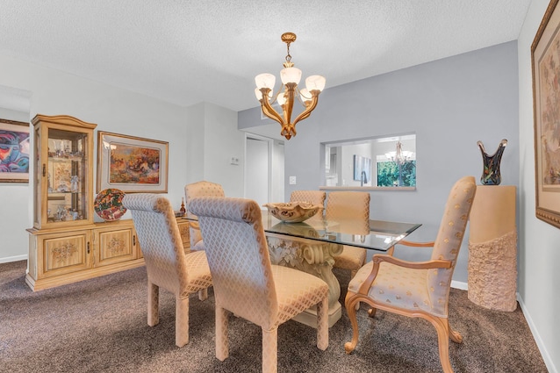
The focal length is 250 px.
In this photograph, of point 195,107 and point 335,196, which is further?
point 195,107

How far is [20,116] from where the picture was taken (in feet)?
11.7

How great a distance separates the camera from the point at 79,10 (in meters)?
1.94

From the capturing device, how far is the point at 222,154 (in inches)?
170

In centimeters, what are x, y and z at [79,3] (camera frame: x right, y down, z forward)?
(-149, -136, 187)

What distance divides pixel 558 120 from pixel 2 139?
18.2 ft

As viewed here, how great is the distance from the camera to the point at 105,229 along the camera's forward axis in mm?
2970

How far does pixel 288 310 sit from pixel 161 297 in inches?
61.6

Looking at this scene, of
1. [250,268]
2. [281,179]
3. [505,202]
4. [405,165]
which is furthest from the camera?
[281,179]

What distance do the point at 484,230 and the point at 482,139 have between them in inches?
37.0

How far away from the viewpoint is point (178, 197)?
164 inches

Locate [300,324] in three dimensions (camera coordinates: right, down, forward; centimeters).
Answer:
(15, 102, 187)

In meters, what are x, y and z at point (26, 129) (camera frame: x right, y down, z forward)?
(-3.59, -0.81, 3.56)

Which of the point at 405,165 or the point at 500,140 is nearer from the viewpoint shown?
the point at 500,140

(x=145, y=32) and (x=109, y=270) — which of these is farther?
(x=109, y=270)

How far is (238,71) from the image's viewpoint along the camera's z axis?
2972 millimetres

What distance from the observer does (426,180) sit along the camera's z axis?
275 cm

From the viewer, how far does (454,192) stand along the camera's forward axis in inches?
53.8

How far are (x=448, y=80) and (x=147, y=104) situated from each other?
3.92m

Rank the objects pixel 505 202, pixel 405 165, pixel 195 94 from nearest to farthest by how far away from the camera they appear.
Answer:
1. pixel 505 202
2. pixel 195 94
3. pixel 405 165

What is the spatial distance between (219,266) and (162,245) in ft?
1.60

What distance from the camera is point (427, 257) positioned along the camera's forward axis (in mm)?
2772

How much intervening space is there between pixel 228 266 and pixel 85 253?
2466mm
